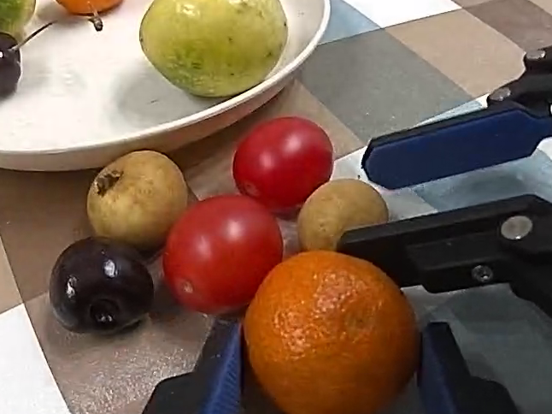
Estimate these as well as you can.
- The big orange at column 328, row 323 vs the dark cherry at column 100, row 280: which is smaller in real life?
- The dark cherry
- Thinking about the dark cherry, would the plate at column 86, row 103 need to go farther away from the camera or closer to the camera to end up in the same spot?
- Closer
- Is the plate at column 86, row 103 positioned on the right or on the left of the small yellow fruit at column 337, row 207, as seen in the image?
- Left
- The plate at column 86, row 103 is the goal: which vertical direction on screen gets the dark cherry there?
- Up
- From where the camera sits, is the plate at column 86, row 103 farther or closer than the big orange at column 328, row 323?
- Farther
